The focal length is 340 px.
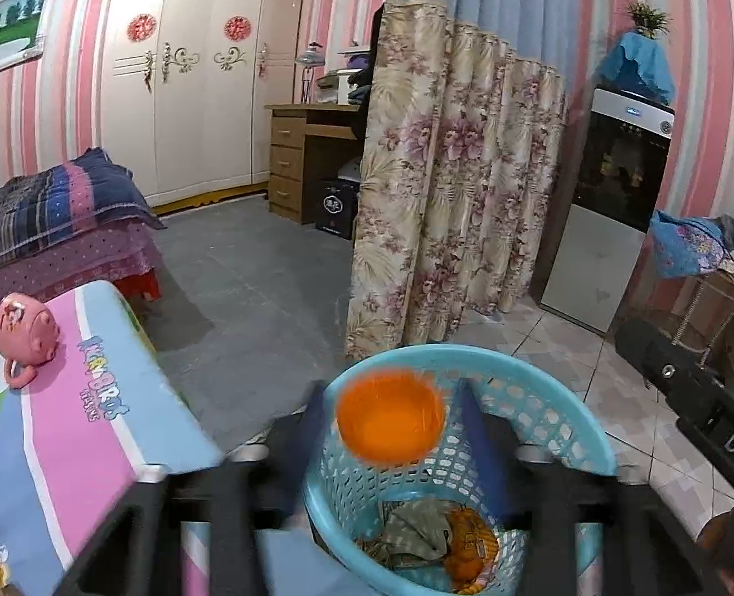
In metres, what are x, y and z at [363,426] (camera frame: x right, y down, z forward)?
(-0.002, 0.048, 0.123)

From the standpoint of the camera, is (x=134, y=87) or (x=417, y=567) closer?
(x=417, y=567)

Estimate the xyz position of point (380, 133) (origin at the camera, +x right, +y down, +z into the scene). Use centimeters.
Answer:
(2.4, -33.8, 65.2)

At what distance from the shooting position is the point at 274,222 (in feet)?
6.89

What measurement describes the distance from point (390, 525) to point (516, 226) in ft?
3.33

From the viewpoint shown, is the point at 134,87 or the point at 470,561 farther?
the point at 134,87

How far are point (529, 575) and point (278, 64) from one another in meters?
3.05

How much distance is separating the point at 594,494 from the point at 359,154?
2.20 meters

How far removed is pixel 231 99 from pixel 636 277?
9.357 ft

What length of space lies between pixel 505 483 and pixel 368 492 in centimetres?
36.8

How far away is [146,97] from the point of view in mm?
1669

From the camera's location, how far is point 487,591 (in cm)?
24.5

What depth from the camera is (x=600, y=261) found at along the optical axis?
1.17 m

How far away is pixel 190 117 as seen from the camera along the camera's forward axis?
1.99m

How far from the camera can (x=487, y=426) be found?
0.09 metres

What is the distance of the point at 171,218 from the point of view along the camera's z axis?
6.929 ft

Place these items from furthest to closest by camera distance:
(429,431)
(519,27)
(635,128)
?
(635,128)
(519,27)
(429,431)

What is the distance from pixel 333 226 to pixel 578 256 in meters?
1.31

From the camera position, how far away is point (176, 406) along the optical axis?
0.26 m

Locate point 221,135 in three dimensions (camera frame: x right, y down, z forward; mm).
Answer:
(-1113, -1224, 2231)

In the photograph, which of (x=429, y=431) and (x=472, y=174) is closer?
(x=429, y=431)

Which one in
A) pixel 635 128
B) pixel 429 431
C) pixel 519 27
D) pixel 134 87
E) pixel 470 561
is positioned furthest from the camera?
pixel 134 87

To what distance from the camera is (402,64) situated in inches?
22.49
